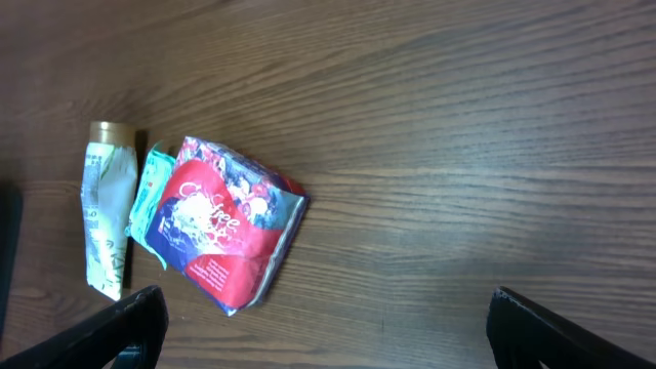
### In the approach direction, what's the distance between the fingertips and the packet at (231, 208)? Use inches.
7.0in

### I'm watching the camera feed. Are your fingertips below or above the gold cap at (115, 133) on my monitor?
below

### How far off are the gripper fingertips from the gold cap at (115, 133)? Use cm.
38.9cm

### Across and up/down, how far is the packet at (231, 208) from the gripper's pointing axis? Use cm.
left 8.2cm, then down 6.8cm

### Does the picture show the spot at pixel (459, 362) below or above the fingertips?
below

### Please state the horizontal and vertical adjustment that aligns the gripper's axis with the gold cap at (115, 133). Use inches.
left 9.7in, then down 1.4in

